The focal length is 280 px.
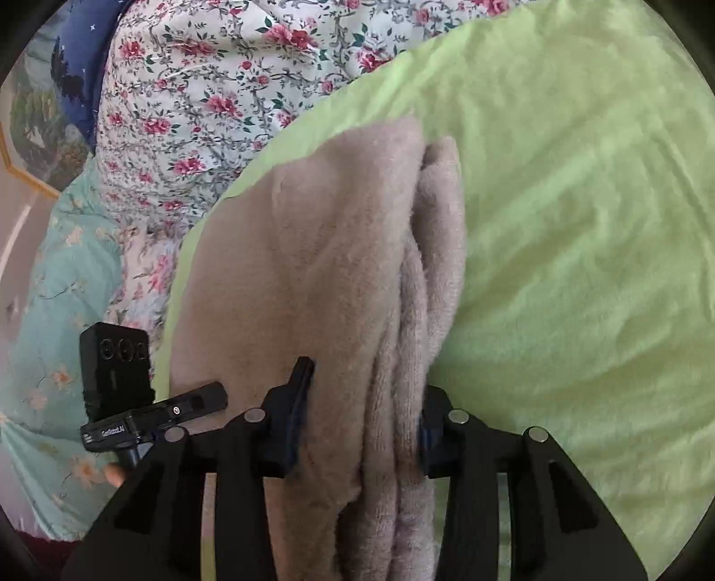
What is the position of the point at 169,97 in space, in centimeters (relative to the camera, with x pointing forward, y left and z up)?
(23.5, 24.7, 26.5)

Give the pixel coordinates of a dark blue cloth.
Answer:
[90,58]

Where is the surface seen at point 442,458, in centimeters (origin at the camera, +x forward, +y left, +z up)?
(6.8, -2.6, -4.8)

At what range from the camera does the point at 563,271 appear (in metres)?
0.081

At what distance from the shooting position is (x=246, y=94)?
10.04 inches

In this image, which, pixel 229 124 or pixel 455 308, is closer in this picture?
pixel 455 308

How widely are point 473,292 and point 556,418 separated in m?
0.063

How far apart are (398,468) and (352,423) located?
23mm

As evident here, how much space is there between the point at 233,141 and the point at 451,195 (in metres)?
0.358

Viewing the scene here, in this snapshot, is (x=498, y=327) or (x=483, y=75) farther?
(x=483, y=75)

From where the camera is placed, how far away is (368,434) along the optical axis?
0.271ft

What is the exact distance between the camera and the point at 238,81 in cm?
23.6

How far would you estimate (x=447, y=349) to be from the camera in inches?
4.46

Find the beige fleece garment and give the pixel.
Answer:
[322,268]

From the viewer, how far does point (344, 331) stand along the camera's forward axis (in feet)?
0.316

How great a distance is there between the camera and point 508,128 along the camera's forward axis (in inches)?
4.18

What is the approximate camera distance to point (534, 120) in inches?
3.72

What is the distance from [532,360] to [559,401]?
0.019 m

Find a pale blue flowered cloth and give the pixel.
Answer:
(54, 335)

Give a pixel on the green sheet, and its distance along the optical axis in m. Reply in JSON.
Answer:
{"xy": [581, 224], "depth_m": 0.076}

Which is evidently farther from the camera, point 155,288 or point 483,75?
point 155,288

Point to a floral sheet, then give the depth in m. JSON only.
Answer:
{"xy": [201, 90], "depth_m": 0.240}
